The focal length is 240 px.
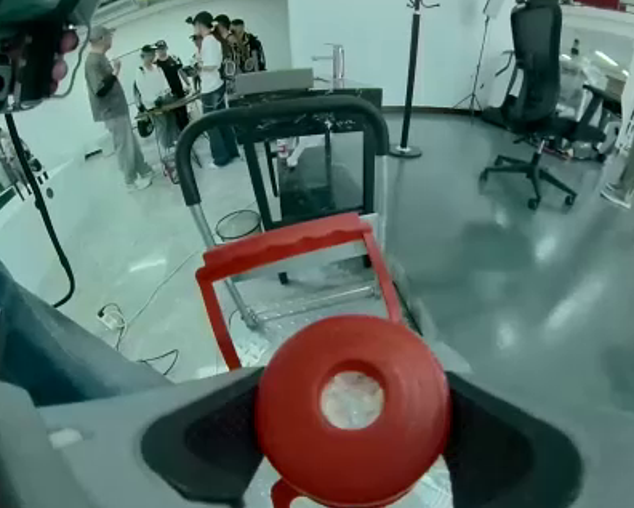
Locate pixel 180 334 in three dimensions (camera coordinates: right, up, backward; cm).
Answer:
(-62.7, -35.6, -102.9)

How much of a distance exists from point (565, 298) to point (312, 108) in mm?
1053

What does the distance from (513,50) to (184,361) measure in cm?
431.4

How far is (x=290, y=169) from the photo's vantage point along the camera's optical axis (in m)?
1.412

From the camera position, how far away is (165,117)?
9.003 feet

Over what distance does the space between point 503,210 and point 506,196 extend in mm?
201

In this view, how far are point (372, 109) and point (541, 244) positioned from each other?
3.264 ft

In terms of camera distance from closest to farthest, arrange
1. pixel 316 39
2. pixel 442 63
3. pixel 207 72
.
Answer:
pixel 316 39 < pixel 207 72 < pixel 442 63

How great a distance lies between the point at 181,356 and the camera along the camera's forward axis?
94.0 centimetres

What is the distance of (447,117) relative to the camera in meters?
2.680

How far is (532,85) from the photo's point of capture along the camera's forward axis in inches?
29.78

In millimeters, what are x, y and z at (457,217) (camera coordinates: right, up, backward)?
(662, 179, -1026)

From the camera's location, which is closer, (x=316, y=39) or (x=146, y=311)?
(x=146, y=311)

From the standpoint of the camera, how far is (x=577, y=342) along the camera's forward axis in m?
0.486

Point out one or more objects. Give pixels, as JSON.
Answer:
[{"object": "red cap", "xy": [351, 412]}]

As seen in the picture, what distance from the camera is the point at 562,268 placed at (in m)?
0.708

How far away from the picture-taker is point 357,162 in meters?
1.421

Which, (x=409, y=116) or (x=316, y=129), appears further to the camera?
(x=409, y=116)
